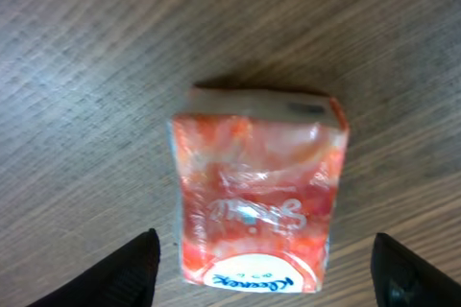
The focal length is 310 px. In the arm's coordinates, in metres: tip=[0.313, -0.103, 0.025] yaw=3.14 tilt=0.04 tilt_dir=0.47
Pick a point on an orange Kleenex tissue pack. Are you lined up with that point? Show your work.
Orange Kleenex tissue pack: pixel (260, 138)
Spot straight below the gripper: (265, 236)
Gap right in the image ≈ -0.001 m
Gap up in the image ≈ 0.033 m
Image right, in the arm's axes = (cos(yaw), sin(yaw)) = (cos(3.14), sin(3.14)) = (-1.000, 0.002)
Image up, in the arm's axes = (-sin(yaw), cos(yaw)) = (-0.002, -1.000)
Move = gap right × image right + gap up × image up = -0.001 × (-1.000, 0.002) + 0.033 × (-0.002, -1.000) = (0.001, -0.033) m
Goal = tip + move = (0.313, -0.103) + (0.001, -0.033) = (0.314, -0.136) m
Length of the move = √(0.001² + (-0.033)²) = 0.033 m
Lined up (within 0.02 m)? 0.033 ≥ 0.02, so no
